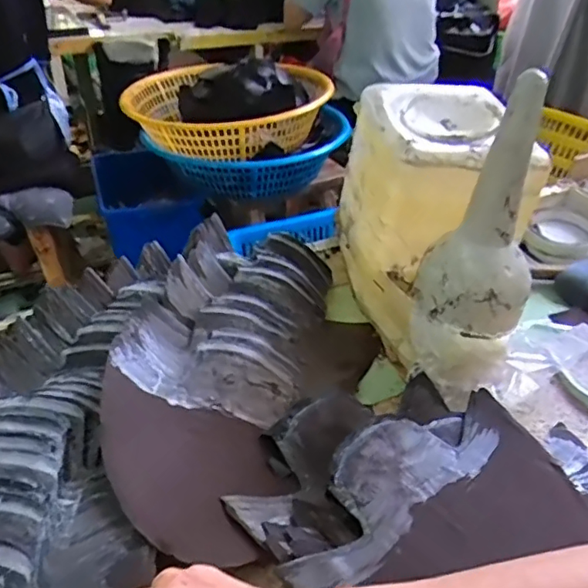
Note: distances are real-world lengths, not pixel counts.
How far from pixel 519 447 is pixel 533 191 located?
0.719 ft

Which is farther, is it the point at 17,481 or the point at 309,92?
the point at 309,92

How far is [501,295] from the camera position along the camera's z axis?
431 mm

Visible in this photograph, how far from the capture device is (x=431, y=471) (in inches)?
14.91

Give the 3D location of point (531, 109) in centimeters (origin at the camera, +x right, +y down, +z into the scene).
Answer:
(15.4, -12.0, 37.3)

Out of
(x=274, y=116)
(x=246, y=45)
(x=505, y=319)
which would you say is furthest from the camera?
(x=246, y=45)

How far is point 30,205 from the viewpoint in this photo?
1.340m

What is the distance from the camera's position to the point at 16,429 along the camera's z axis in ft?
1.215

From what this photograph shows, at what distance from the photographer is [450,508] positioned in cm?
36.0

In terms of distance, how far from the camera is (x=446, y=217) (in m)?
0.493

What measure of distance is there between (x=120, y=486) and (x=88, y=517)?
0.025 metres

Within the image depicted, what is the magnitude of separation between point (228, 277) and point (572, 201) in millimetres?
488

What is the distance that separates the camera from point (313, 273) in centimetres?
59.9

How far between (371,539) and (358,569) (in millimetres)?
19

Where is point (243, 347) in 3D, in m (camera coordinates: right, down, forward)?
(-0.042, 0.045, 0.480)

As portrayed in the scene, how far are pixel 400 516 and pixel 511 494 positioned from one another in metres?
0.075

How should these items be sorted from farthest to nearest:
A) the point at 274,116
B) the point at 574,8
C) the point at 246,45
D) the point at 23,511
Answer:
the point at 574,8, the point at 246,45, the point at 274,116, the point at 23,511

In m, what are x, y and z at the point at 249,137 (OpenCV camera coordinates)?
(-0.099, -0.348, 1.279)

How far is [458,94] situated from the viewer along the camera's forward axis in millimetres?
532

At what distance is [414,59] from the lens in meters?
1.552

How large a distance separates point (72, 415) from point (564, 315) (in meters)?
0.506

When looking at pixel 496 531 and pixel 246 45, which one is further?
pixel 246 45
